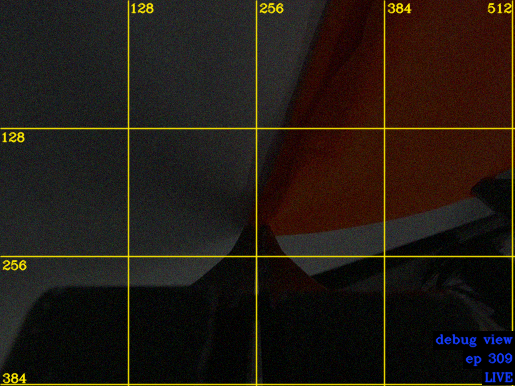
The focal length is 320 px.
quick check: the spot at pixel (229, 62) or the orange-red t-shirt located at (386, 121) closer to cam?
the spot at pixel (229, 62)
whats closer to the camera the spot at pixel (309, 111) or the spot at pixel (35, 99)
the spot at pixel (35, 99)
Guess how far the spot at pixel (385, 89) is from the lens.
0.130 meters
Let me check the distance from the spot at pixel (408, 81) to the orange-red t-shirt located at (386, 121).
0.019 meters
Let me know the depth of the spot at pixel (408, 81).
0.137 meters
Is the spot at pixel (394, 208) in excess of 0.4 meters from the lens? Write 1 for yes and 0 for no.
0
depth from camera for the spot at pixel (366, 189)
0.176 meters
